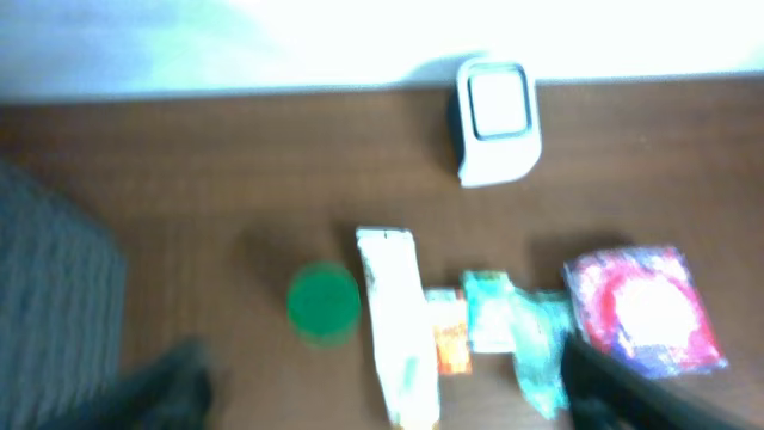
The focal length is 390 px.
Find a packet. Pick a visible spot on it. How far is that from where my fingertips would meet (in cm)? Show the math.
Where the fingertips would meet: pixel (379, 353), depth ≈ 9.5 cm
Packet: pixel (401, 327), depth ≈ 38.2 cm
Ahead = object depth - fingertip depth = 38.2 - 9.5 = 28.7 cm
Right of the fingertips ≈ 1.9 cm
Down from the fingertips ≈ 7.6 cm
Total distance = √(ahead² + right² + down²) = √(28.7² + 1.9² + 7.6²) = 29.7 cm
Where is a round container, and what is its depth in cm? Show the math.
Location: (322, 300)
Opposite edges: (288, 303), (359, 303)
Apparent size = 359 - 288 = 71 px
True size ≈ 6.2 cm
Distance = focal length × true size / apparent size = 390 × 6.2 / 71 = 34.1 cm
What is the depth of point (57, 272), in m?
0.297
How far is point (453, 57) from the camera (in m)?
0.468
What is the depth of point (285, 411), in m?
0.391
